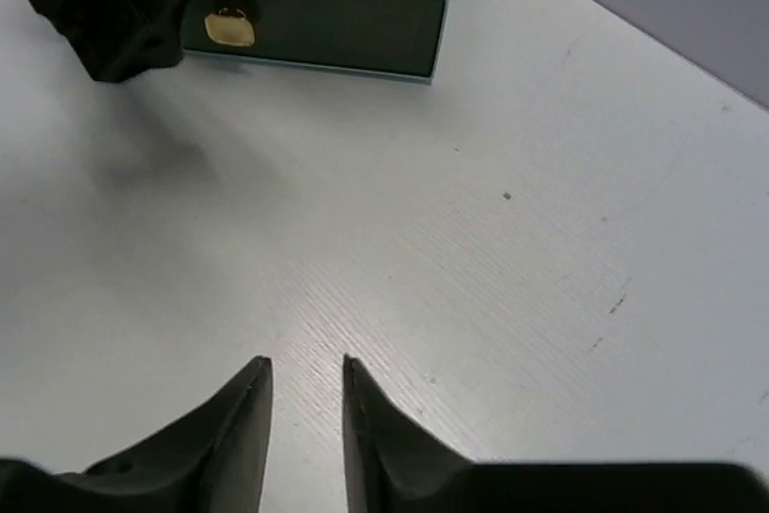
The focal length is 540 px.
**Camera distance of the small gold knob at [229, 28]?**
I'd say 0.418m.

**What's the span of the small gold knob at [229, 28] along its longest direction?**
close to 0.039m

